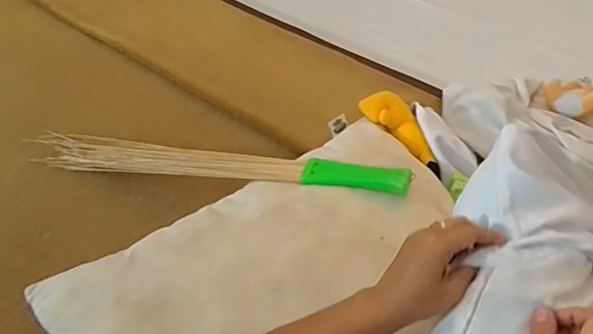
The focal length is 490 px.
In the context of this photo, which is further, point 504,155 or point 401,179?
point 401,179

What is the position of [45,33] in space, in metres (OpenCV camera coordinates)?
(-0.652, -0.345, 1.267)

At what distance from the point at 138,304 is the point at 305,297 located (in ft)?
0.689

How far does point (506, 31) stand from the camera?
3.539ft

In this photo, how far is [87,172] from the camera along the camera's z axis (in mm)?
917

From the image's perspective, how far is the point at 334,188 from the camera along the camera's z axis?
0.722 m

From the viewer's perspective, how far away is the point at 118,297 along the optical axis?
62.9 centimetres

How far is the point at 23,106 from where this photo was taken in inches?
53.41

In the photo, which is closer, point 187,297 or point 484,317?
point 484,317

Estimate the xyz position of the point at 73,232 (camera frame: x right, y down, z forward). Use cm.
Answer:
(-38.4, 11.2, 84.4)

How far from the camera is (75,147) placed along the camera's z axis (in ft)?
3.067

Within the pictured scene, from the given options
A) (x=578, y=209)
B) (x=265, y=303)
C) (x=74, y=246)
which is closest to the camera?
(x=578, y=209)

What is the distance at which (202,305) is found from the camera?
0.593 meters

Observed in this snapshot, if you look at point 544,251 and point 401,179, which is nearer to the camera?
point 544,251

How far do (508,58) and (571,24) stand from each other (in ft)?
0.520

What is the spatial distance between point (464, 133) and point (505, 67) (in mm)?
270

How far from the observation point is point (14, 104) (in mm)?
1356

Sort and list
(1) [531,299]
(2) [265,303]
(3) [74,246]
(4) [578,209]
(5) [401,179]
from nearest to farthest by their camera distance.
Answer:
(1) [531,299], (4) [578,209], (2) [265,303], (5) [401,179], (3) [74,246]

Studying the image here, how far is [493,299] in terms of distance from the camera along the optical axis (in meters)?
0.445

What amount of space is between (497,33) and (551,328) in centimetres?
82.5

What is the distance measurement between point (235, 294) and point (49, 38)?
99.5 centimetres

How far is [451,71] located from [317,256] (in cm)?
69.7

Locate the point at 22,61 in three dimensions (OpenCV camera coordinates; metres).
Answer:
(-0.707, -0.272, 1.261)
